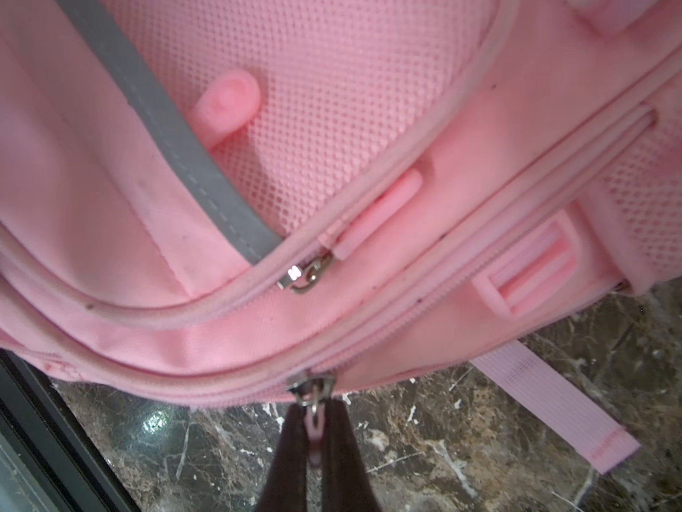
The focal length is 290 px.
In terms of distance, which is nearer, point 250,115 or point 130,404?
point 250,115

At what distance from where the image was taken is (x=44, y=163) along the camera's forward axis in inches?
2.67

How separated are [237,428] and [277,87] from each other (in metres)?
0.20

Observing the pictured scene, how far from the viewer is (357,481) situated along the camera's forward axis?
0.206ft

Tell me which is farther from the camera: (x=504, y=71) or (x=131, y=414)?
(x=131, y=414)

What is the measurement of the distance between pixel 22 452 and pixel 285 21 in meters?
0.33

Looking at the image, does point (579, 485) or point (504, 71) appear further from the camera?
point (579, 485)

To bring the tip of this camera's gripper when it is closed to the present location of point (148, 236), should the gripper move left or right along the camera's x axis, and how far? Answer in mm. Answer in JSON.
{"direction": "left", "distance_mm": 43}

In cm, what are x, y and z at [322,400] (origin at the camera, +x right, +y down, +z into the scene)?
(-0.5, 3.5, 7.6)

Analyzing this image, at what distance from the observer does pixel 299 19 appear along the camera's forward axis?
0.07m

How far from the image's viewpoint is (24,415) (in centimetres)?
19.4

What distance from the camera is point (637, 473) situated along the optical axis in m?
0.18

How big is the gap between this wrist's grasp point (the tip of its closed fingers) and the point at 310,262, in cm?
5.4

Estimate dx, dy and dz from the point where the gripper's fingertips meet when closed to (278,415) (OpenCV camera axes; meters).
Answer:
(-0.034, 0.047, 0.090)

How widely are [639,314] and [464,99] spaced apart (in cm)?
17.4

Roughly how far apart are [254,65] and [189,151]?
26 mm

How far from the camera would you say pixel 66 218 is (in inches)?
2.73

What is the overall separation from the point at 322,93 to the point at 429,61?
2.5cm

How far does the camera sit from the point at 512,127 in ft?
0.24

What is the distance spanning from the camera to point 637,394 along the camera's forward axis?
0.17 meters

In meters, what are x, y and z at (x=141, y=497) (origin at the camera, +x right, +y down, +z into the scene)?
(-0.151, 0.170, 0.203)

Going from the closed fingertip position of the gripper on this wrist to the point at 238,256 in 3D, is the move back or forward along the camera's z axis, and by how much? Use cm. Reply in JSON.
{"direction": "back", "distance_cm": 2.5}

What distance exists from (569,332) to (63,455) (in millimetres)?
352

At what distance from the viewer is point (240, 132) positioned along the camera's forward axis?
2.83 inches

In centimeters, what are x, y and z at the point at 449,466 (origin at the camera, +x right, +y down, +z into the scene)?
(6.7, 12.3, 18.6)
